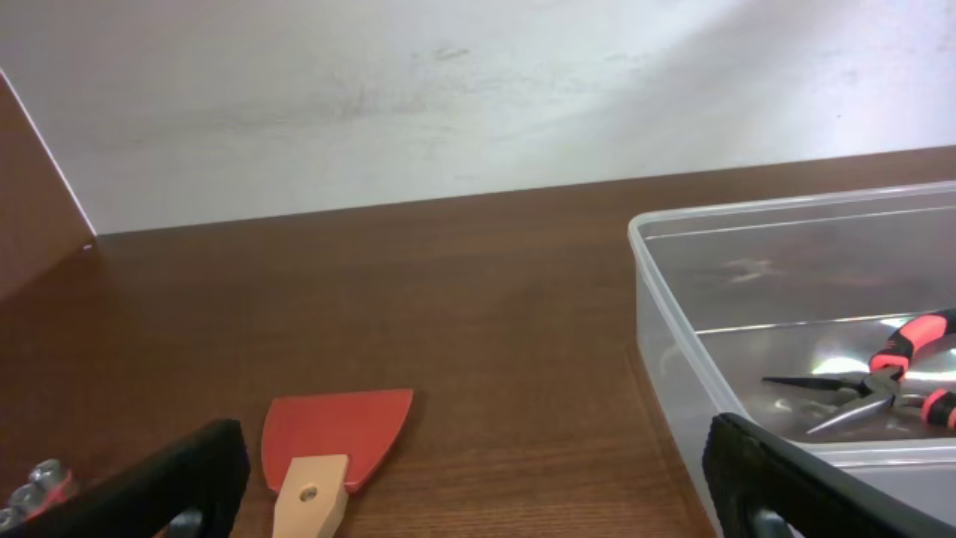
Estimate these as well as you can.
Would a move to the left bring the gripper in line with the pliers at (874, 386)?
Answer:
No.
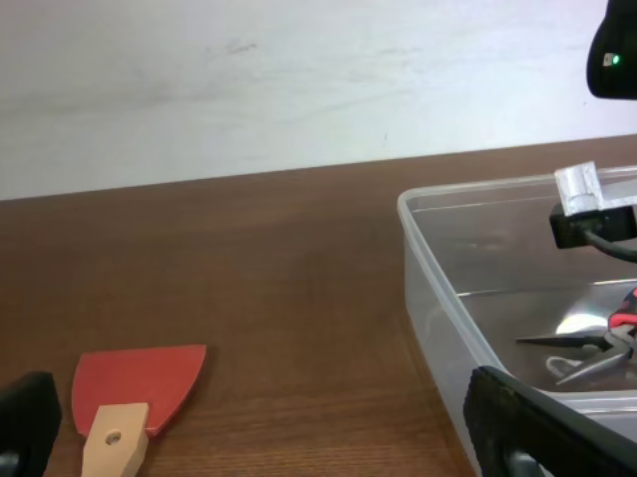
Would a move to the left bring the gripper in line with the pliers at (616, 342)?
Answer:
No.
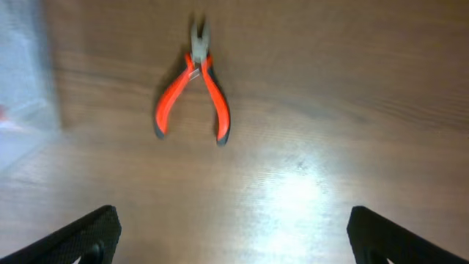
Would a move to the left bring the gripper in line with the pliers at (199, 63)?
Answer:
Yes.
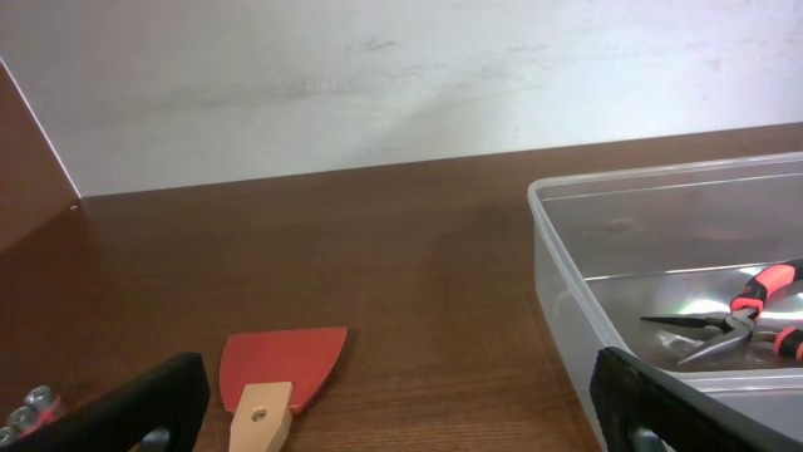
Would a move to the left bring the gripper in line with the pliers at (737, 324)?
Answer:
No.
